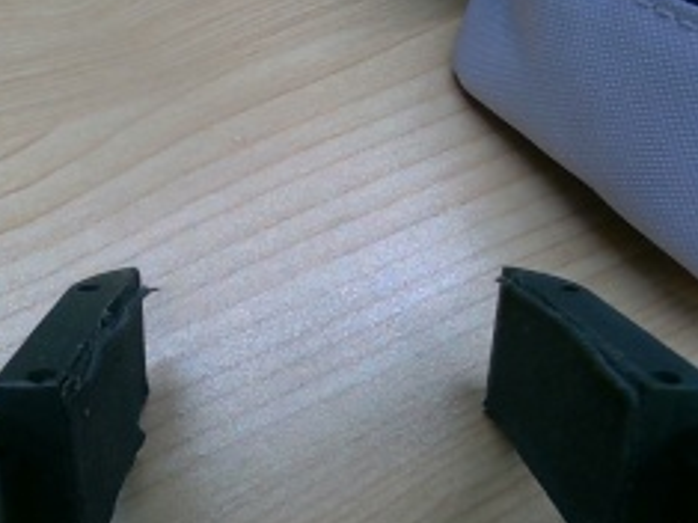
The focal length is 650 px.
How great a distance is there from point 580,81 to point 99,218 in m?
0.093

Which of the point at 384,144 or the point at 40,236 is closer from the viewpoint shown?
the point at 40,236

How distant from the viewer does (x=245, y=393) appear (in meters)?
0.107

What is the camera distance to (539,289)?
8.7 cm

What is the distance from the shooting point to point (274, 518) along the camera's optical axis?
9.7cm

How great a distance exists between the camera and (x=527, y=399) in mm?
86

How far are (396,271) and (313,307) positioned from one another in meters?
0.018

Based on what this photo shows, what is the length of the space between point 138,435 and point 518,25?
10.6cm

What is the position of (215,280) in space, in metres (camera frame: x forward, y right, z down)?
(0.118, -0.025, 0.004)

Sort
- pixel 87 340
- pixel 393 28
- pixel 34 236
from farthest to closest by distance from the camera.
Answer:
pixel 393 28 > pixel 34 236 > pixel 87 340

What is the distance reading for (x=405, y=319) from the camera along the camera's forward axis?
11.9cm

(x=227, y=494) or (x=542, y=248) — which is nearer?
(x=227, y=494)

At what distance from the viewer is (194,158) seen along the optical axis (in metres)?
0.133

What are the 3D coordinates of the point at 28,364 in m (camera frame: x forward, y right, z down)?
(0.066, -0.035, 0.011)

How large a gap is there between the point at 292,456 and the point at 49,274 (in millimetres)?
57

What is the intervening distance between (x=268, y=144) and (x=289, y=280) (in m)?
0.034

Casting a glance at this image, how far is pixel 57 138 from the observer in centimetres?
13.2

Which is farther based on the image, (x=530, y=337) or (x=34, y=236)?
(x=34, y=236)

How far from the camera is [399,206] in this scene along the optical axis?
132mm

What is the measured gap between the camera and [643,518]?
0.071m

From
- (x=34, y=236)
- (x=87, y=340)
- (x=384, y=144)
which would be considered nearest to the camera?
(x=87, y=340)

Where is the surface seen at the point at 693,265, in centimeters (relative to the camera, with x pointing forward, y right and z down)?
(11.8, 5.8, 0.1)

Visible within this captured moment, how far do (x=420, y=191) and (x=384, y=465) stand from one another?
0.057 m
